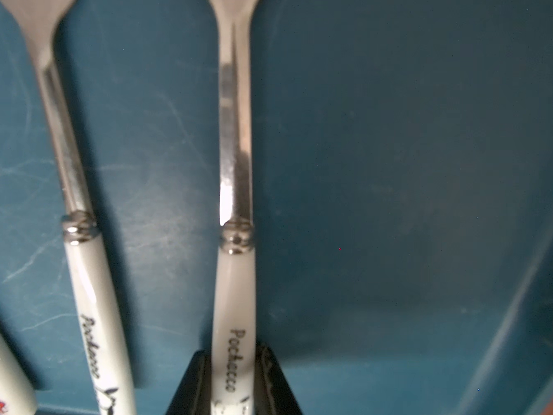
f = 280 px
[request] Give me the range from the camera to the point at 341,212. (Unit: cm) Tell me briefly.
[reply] The camera sees the point at 341,212 at a depth of 7.2 cm.
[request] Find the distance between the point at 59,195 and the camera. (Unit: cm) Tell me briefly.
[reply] The distance between the lens and the point at 59,195 is 6.8 cm.
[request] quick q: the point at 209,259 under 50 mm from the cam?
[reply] No.
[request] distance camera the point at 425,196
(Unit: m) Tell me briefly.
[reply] The point at 425,196 is at a depth of 0.071 m.
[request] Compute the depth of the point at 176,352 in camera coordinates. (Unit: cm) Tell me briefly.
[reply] The point at 176,352 appears at a camera distance of 9.5 cm.
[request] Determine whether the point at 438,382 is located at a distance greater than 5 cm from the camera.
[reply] Yes.
